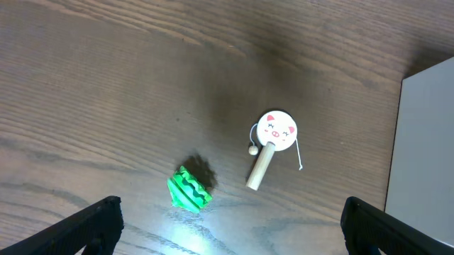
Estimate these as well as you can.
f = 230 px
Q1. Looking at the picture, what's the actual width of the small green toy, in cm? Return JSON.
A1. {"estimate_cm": 4.5}

